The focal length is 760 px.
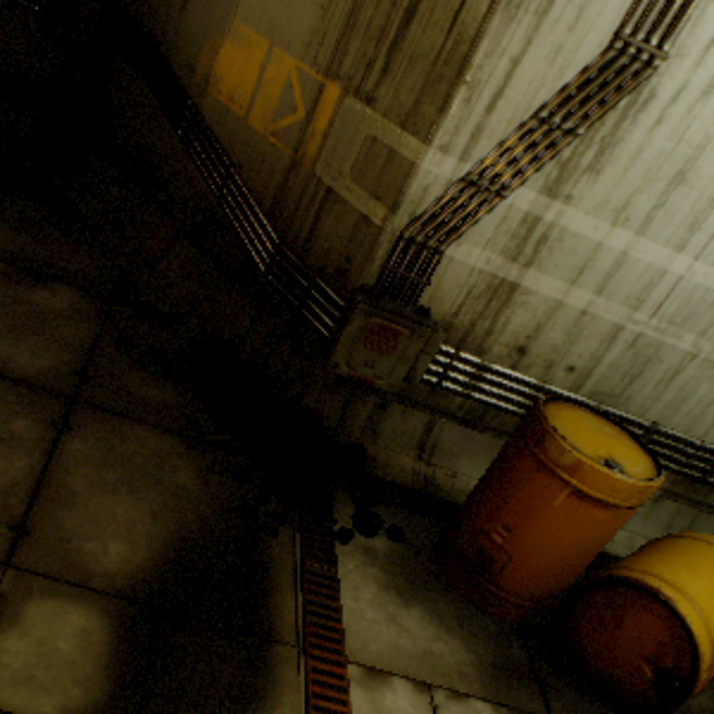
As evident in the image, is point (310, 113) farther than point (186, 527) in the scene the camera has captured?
Yes

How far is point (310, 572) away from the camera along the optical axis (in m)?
4.23

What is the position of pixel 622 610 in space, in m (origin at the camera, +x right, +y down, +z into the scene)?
(1.45, 1.43, 4.35)

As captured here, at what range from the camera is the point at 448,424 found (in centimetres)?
575

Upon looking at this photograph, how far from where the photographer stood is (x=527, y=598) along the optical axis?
458cm

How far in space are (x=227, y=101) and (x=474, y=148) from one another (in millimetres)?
2266

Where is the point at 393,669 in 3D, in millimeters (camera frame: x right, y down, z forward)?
(187, 1658, 3903)

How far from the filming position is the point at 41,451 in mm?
4079

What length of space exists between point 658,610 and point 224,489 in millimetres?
2492

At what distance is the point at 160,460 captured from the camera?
4495mm

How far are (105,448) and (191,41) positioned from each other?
3734 millimetres

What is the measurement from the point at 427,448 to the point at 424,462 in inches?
4.3

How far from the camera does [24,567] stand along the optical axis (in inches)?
132

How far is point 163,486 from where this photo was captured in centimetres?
430

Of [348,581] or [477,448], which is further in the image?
[477,448]

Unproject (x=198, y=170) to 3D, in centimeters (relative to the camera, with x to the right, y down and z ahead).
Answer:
(-131, -147, 625)

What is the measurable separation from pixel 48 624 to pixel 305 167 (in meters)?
3.58

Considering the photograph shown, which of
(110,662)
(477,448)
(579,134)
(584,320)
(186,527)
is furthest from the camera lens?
(477,448)

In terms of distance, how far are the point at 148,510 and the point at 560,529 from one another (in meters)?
2.29

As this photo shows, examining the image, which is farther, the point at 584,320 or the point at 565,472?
the point at 584,320

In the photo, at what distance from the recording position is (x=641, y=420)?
588 cm

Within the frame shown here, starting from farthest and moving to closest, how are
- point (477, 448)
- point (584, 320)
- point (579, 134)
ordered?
1. point (477, 448)
2. point (584, 320)
3. point (579, 134)

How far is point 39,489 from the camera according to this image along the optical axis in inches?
150
